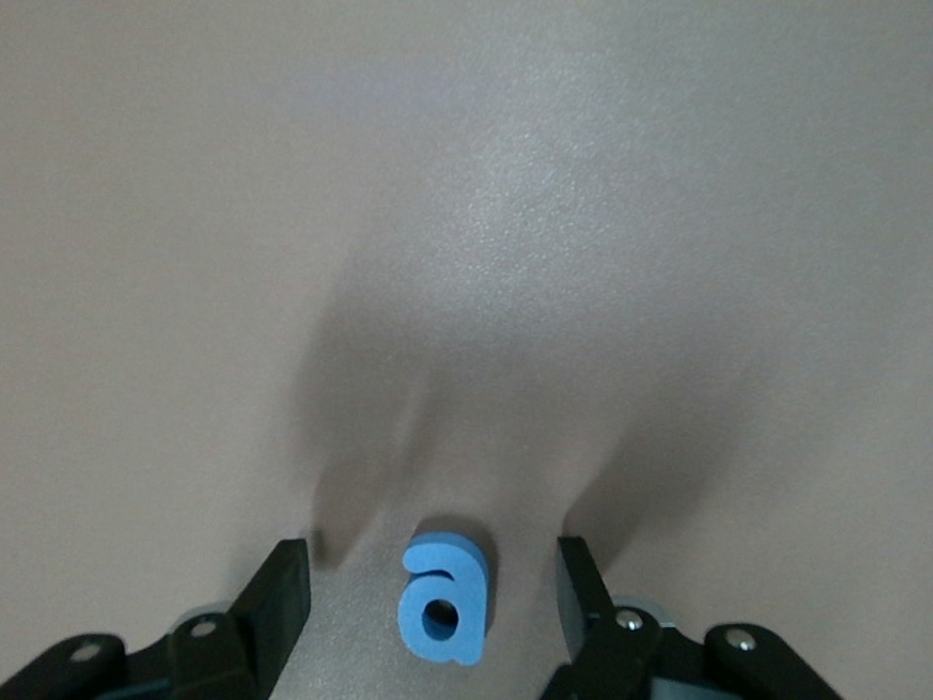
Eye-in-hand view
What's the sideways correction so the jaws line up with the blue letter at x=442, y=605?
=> For the blue letter at x=442, y=605: 0.3 centimeters to the right.
